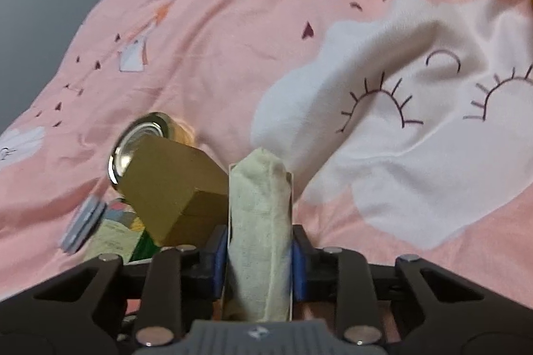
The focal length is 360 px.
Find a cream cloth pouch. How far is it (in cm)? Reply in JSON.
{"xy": [261, 210], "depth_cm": 11.6}
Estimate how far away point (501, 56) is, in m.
0.173
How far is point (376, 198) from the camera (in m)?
0.162
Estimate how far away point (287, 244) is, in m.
0.114
